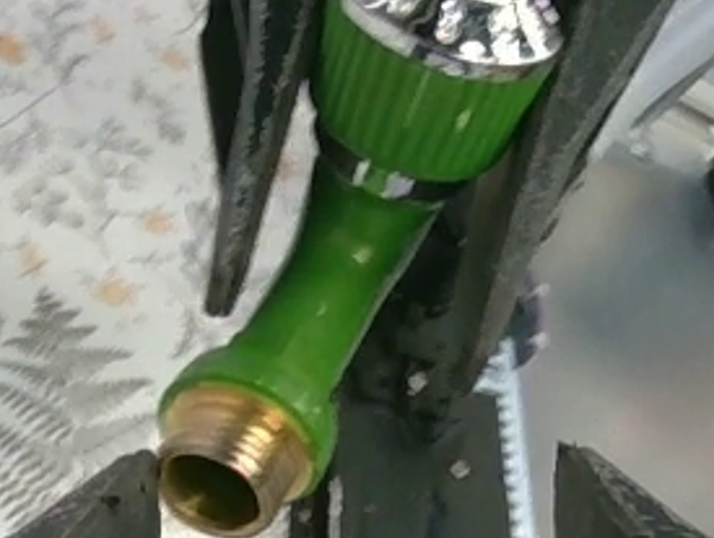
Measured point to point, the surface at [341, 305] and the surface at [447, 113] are 3.3 centimeters apart.
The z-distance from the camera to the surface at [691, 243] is 84.3 centimeters.
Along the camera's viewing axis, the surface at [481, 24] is 15.1 centimeters out.
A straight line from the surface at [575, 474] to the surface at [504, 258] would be 4.8 centimeters long.
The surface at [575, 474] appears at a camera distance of 13.3 centimeters.
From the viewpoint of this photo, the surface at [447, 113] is 15.3 centimeters away.
